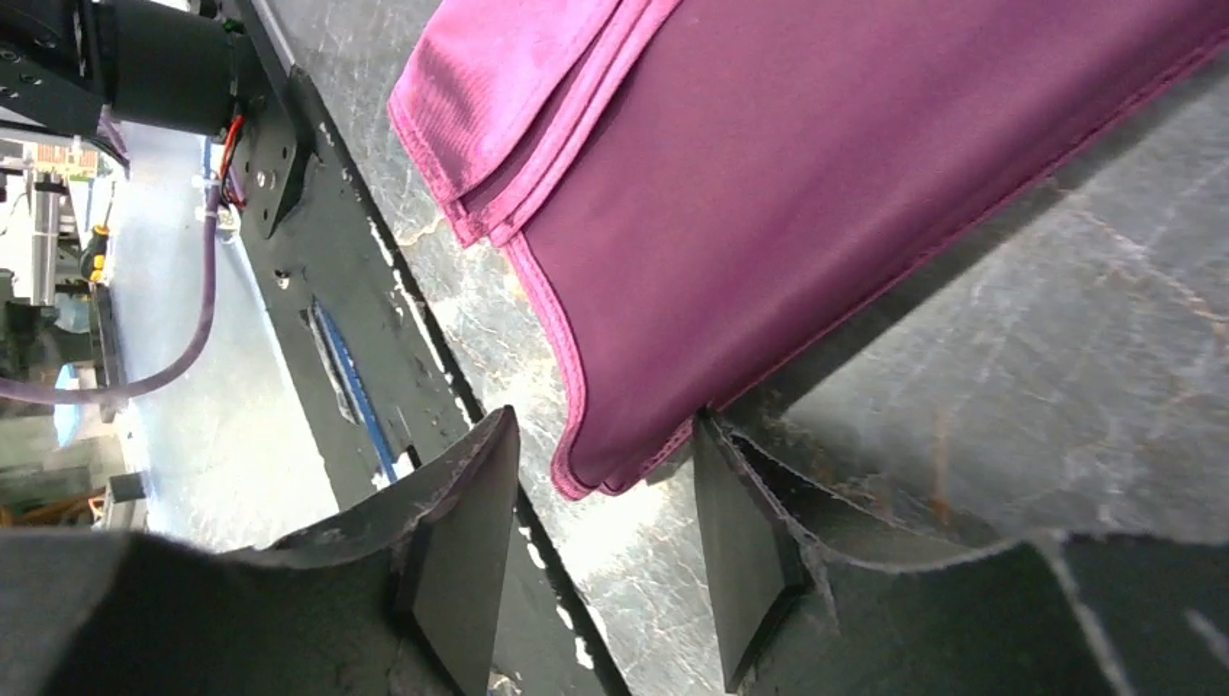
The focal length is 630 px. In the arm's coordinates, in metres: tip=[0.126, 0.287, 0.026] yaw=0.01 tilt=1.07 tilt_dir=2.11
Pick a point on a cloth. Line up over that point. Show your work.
Cloth: pixel (715, 158)
Going straight down, the gripper lands at: (628, 417)
Gap right in the image ≈ 0.020 m
Gap up in the image ≈ 0.062 m
Image right, in the arm's axes = (cos(yaw), sin(yaw)) = (cos(0.01), sin(0.01)) = (1.000, 0.010)
Image up, in the arm's axes = (-sin(yaw), cos(yaw)) = (-0.010, 1.000)
Move = gap right * image right + gap up * image up = 0.020 * (1.000, 0.010) + 0.062 * (-0.010, 1.000) = (0.019, 0.062) m
Goal = tip + move = (0.126, 0.287) + (0.019, 0.062) = (0.145, 0.349) m
Distance to move = sqrt(0.019^2 + 0.062^2) = 0.065 m
Lined up before moving (within 0.02 m)? 0.065 >= 0.02, so no
